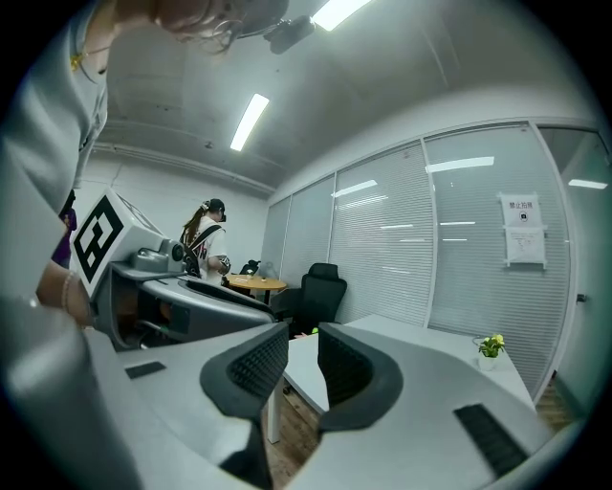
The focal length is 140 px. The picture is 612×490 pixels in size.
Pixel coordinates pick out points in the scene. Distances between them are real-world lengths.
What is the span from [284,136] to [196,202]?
216.0 cm

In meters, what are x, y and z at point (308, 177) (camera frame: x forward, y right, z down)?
(2.233, 0.030, -1.163)

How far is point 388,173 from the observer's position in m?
1.208

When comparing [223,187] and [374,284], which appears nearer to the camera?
[374,284]

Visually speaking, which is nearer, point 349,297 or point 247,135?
point 349,297

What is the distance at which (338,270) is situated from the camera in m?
1.535

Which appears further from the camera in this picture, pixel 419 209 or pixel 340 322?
pixel 340 322

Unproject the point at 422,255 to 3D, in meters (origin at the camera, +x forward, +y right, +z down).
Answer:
(0.920, 0.873, 0.052)

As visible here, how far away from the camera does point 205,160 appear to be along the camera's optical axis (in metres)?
2.488

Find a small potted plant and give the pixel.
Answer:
(491,347)

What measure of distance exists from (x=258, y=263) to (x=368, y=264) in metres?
2.556

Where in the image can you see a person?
(206, 240)

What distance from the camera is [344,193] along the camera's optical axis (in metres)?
1.623

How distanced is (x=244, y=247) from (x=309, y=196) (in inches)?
72.23

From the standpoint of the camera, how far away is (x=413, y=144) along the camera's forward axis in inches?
39.68

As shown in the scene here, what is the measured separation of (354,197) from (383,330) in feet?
4.284

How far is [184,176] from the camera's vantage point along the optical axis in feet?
7.353

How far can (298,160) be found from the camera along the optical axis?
256.8 cm

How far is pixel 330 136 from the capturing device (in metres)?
1.936
